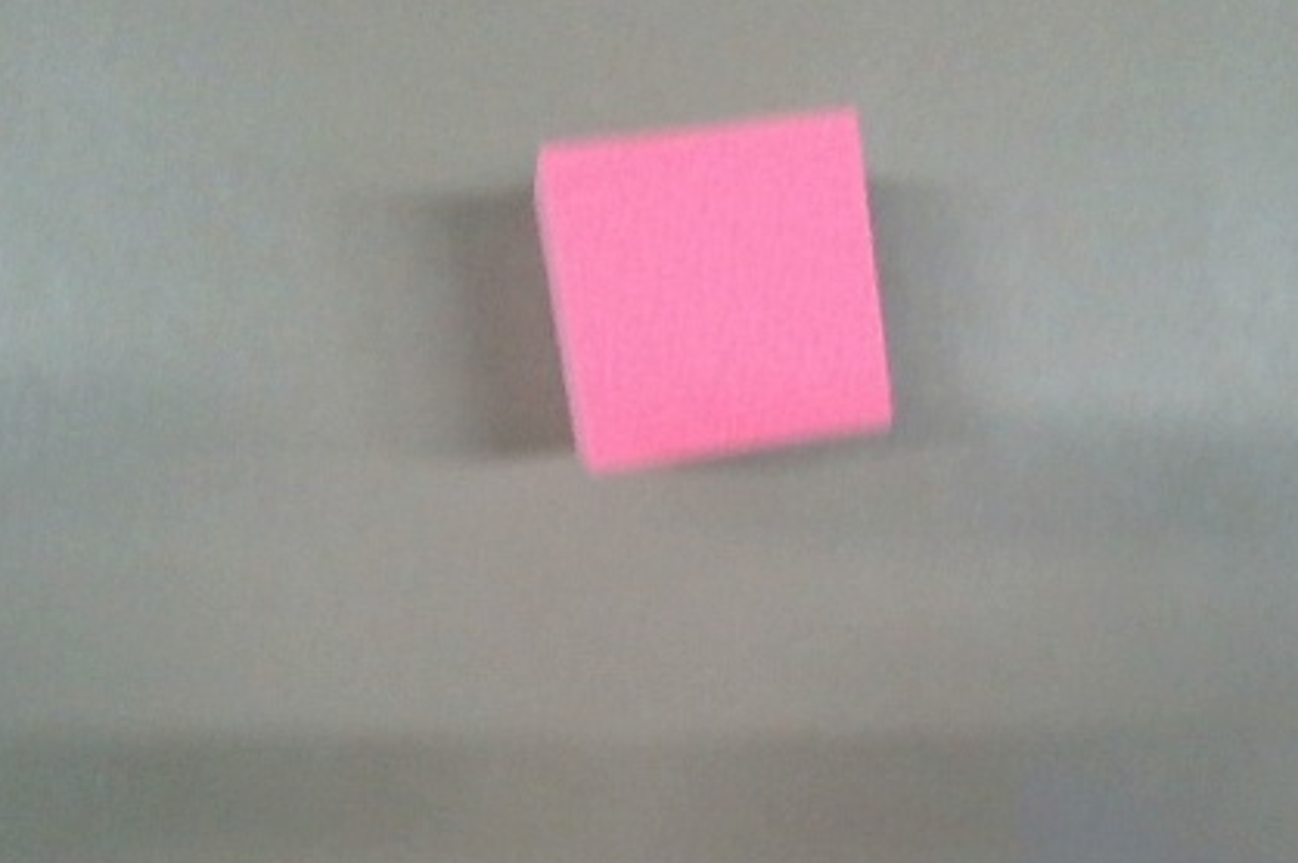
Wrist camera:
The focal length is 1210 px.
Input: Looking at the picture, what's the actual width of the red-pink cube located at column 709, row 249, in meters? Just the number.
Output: 0.061
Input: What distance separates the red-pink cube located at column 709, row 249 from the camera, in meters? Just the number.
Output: 0.222
